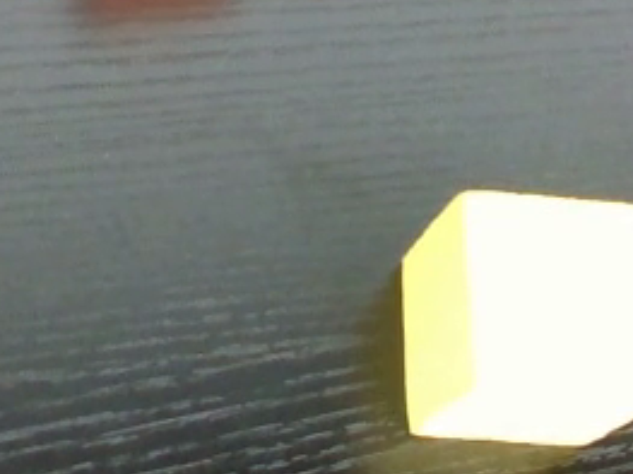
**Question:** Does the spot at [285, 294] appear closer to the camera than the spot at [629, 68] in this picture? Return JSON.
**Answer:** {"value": true}

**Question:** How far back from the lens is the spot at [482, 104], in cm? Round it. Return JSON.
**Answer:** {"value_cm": 31}

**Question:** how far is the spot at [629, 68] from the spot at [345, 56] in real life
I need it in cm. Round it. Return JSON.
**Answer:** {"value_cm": 7}

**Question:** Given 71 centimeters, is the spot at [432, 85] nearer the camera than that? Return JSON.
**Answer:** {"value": true}

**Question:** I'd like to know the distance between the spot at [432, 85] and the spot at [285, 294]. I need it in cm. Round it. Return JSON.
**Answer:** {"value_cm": 6}

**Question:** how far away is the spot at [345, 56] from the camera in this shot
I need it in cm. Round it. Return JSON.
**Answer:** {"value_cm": 31}

